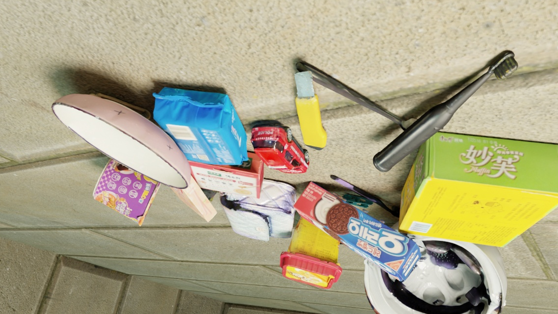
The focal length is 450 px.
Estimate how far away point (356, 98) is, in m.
0.483
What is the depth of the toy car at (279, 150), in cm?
62.6
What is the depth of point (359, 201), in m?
0.788
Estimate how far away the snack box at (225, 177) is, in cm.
71.5
